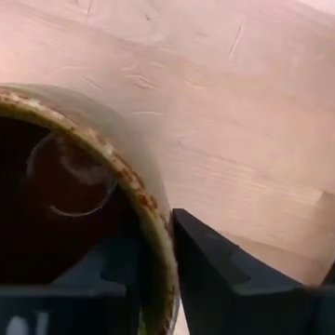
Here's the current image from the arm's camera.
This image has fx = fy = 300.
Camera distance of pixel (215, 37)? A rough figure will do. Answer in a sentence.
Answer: From the lens, pixel (215, 37) is about 7 inches away.
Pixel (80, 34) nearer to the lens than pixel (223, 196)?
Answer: yes
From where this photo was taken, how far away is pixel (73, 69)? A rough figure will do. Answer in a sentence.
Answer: The camera is separated from pixel (73, 69) by 6 inches.
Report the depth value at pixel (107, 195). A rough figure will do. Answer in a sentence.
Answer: Pixel (107, 195) appears at a camera distance of 6 inches.
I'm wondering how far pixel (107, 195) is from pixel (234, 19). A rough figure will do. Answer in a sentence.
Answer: Pixel (234, 19) and pixel (107, 195) are 5 inches apart.
